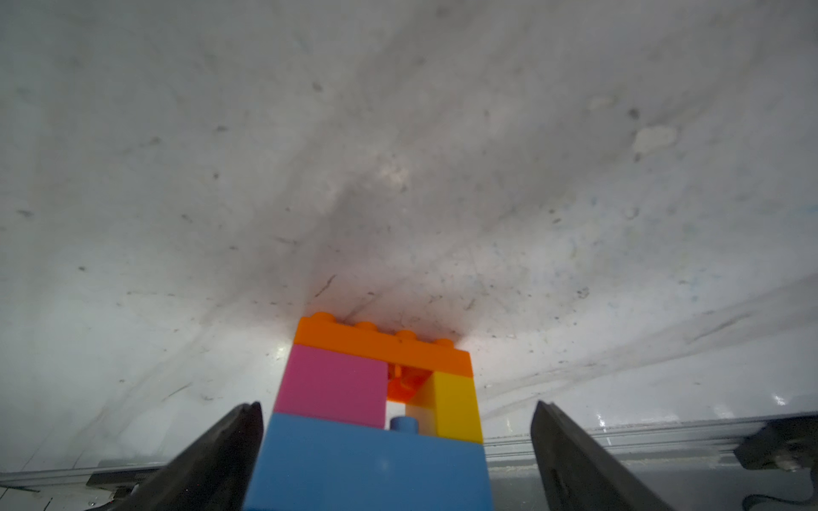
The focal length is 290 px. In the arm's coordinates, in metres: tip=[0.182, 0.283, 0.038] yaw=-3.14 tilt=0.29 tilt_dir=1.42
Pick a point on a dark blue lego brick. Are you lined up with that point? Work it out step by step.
Dark blue lego brick: at (325, 465)
Going straight down, the gripper lands at: (399, 419)
Error right in the image ≈ -0.018 m
Error up in the image ≈ 0.014 m (as if seen from straight overhead; perspective puts the point's pixel below the landing spot)
Image right, in the arm's axes = (cos(yaw), sin(yaw)) = (cos(-3.14), sin(-3.14)) = (-1.000, -0.002)
Image up, in the arm's axes = (-sin(yaw), cos(yaw)) = (0.002, -1.000)
Move = error right · image right + error up · image up = -0.018 · (-1.000, -0.002) + 0.014 · (0.002, -1.000) = (0.018, -0.014) m
New position = tip + move = (0.182, 0.283) + (0.018, -0.014) = (0.200, 0.269) m
Distance to move = √(0.018² + (-0.014)²) = 0.023 m
Lined up (within 0.02 m)? 0.023 ≥ 0.02, so no
